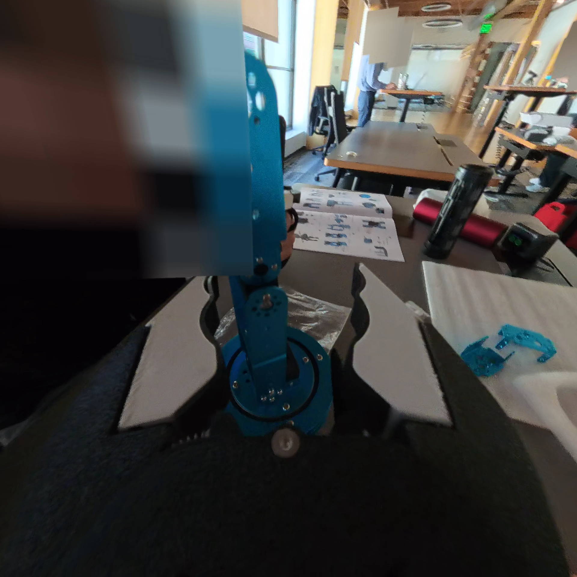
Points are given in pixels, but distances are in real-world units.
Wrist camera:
<question>how far away is point column 462, row 33 from point column 289, row 225</question>
<answer>~7.73m</answer>
<question>Seen from the camera, which is farther off, point column 289, row 225 or point column 379, row 190?</question>
<answer>Point column 379, row 190 is further away.</answer>
<question>distance camera point column 433, row 135</question>
<answer>About 1.83m.</answer>
<question>What depth would a depth sensor at the camera report for point column 283, row 77?</question>
<answer>About 3.91m from the camera.</answer>
<question>is point column 345, row 334 behind point column 462, row 33 depth-wise
Reply YES or NO.</question>
<answer>NO</answer>
<question>How far does the camera sit from point column 362, row 93?</question>
<answer>Estimated at 3.22m.</answer>
<question>How much distance lies between point column 345, row 334 and point column 283, row 77, point to point?</question>
<answer>Close to 4.97m.</answer>
